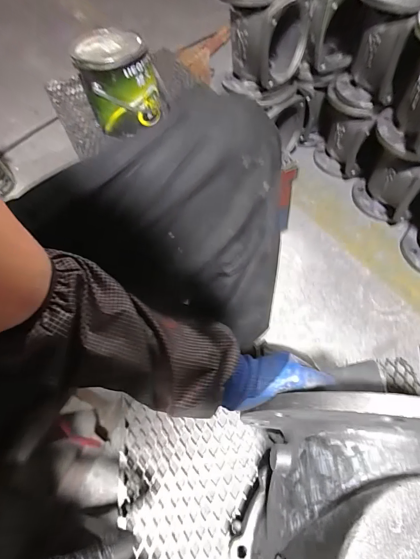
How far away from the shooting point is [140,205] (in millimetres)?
290

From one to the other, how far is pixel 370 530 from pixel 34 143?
1259 mm

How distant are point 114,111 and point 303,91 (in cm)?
47.0

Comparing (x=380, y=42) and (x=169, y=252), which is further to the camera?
(x=380, y=42)

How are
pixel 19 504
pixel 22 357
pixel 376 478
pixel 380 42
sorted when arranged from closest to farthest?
pixel 22 357, pixel 376 478, pixel 19 504, pixel 380 42

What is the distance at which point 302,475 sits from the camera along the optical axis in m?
0.32

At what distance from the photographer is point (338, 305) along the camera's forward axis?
665mm

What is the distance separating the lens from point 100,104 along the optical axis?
0.68 m

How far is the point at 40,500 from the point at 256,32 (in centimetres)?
98.6

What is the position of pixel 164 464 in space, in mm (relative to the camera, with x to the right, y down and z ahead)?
(-78, 329, 538)

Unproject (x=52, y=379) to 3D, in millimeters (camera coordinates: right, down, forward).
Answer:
(-131, 84, 263)

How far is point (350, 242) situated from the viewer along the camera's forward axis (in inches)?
29.28

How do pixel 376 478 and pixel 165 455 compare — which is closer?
pixel 376 478

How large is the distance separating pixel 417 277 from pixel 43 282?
29.11 inches

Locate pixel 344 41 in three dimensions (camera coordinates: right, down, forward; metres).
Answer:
(0.320, -0.562, 0.716)

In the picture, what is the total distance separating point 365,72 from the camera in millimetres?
678

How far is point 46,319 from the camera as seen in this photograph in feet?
0.79

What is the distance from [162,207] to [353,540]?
0.32 metres

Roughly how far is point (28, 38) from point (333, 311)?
65.47 inches

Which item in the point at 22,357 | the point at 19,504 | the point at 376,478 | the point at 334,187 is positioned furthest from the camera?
the point at 334,187

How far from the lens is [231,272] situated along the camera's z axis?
0.36 metres

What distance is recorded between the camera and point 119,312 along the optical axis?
0.28m
